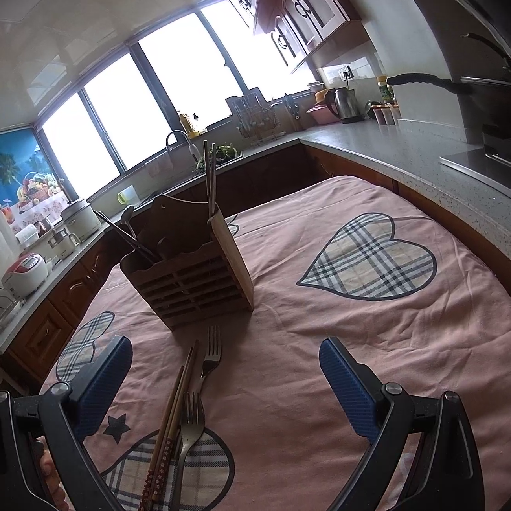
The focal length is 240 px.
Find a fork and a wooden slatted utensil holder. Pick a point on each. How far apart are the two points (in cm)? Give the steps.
Fork: pixel (193, 419), depth ≈ 22.0 cm
Wooden slatted utensil holder: pixel (202, 279), depth ≈ 31.0 cm
Offset in the image plane ≈ 14.6 cm
Depth offset = 31.0 - 22.0 = 9.0 cm
Total distance = √(offset in the image plane² + depth offset²) = √(14.6² + 9.0²) = 17.2 cm
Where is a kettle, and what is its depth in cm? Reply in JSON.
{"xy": [346, 105], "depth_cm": 101.0}
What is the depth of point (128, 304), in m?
0.508
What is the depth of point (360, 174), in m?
0.589
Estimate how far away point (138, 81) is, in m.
1.574
